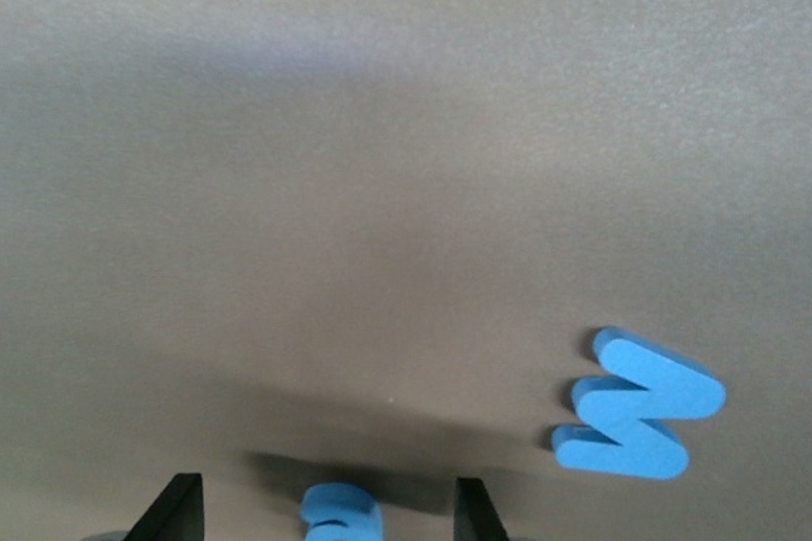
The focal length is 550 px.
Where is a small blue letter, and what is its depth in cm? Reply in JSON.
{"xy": [345, 540], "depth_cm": 16.4}
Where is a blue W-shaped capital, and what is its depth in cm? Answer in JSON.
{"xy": [656, 384], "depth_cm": 13.0}
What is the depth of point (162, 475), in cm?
17.6
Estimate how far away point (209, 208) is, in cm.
13.9
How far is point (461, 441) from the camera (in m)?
0.153
